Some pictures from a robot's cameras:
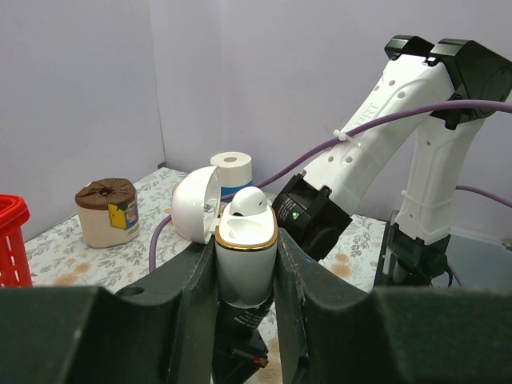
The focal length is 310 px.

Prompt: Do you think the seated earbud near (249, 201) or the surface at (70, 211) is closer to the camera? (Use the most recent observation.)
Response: The seated earbud near (249, 201).

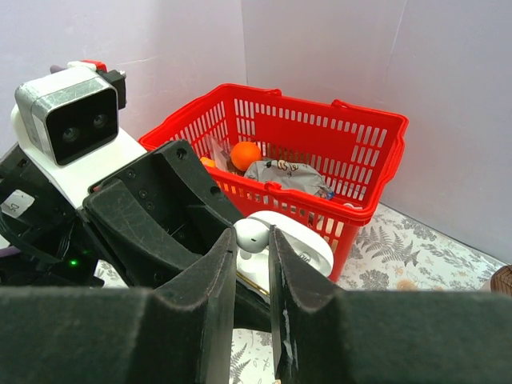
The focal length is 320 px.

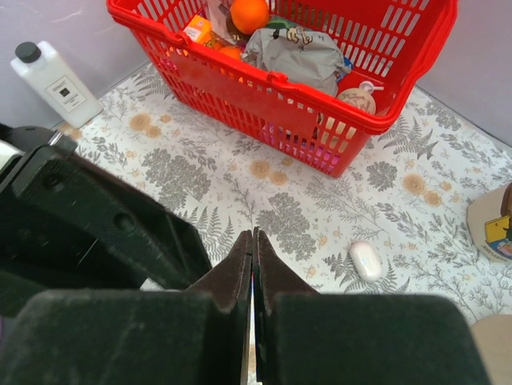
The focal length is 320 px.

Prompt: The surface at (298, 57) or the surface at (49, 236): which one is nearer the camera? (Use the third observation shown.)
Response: The surface at (49, 236).

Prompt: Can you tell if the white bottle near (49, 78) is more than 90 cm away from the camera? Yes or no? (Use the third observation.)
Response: No.

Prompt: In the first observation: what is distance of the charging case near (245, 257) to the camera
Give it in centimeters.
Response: ~10.4 cm.

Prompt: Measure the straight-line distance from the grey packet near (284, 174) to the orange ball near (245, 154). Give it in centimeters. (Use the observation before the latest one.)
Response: ~17.0 cm.

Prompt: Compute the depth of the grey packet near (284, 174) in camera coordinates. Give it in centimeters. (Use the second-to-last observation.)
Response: ~63.5 cm.

